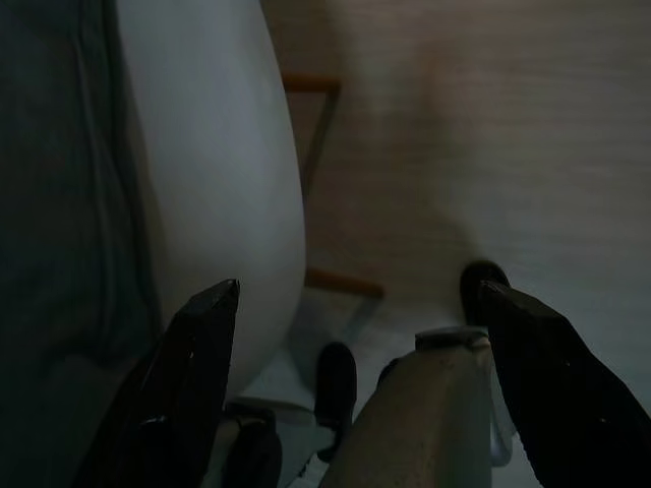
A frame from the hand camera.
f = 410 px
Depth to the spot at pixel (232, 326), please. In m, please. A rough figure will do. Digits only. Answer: 0.11
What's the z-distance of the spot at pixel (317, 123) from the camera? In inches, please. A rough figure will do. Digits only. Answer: 26
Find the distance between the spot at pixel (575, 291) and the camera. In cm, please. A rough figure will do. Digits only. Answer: 54
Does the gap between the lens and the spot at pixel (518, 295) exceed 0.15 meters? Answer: No.
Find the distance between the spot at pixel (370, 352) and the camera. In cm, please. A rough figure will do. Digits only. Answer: 64
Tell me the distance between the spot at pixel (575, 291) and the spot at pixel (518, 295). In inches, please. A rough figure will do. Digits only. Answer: 21
